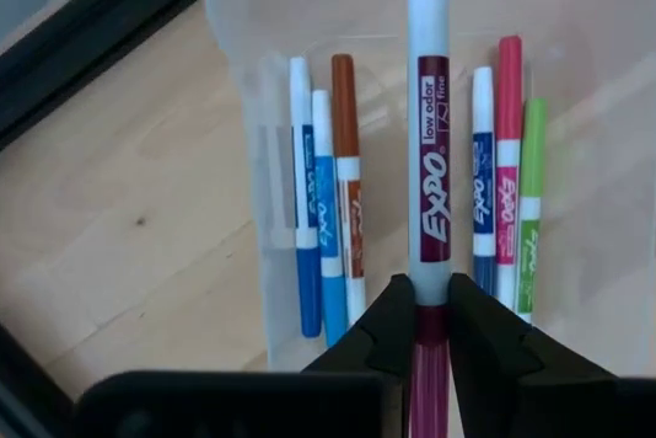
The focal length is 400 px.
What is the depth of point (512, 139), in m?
0.187
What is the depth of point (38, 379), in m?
0.208
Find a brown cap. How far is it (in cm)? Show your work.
Pixel: (344, 94)
Edge pixels: (344, 54), (346, 155)
Size in pixels = sqrt((346 - 344)^2 + (155 - 54)^2) = 101 px
Real size: about 4.6 cm
Depth = focal length * real size / size in pixels = 400 * 4.6 / 101 = 18.2 cm
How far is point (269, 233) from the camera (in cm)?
20.5
